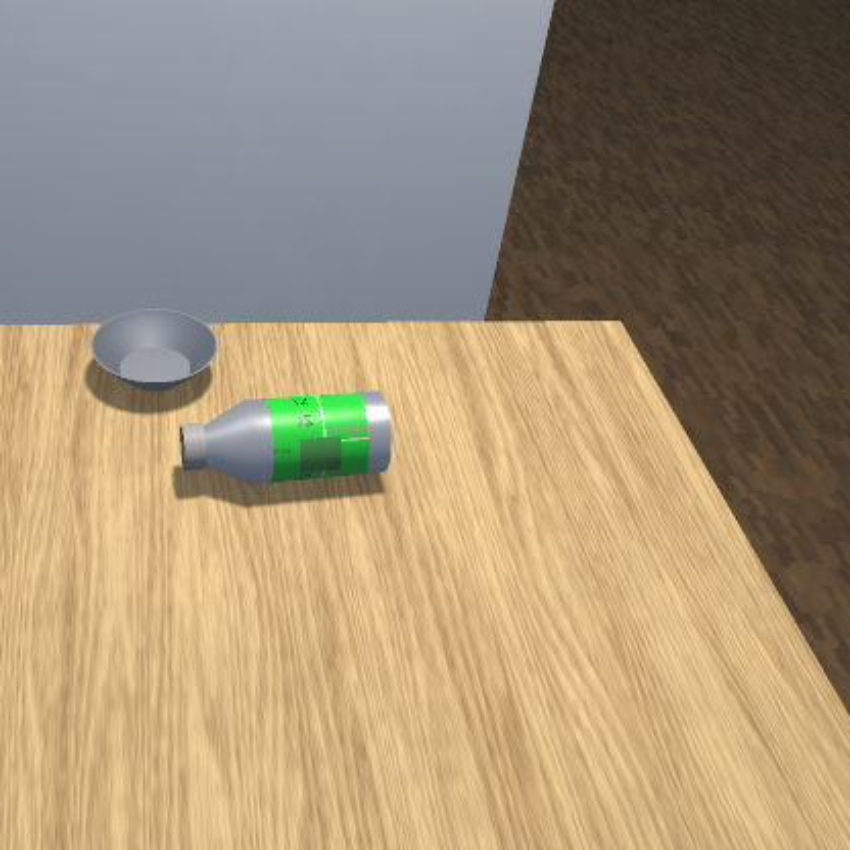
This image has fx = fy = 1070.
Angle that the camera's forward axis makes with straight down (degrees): 49
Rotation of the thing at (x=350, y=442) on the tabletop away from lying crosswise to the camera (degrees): 16
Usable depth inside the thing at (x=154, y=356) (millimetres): 21
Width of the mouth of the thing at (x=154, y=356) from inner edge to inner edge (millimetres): 82
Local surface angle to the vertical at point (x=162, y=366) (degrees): 90
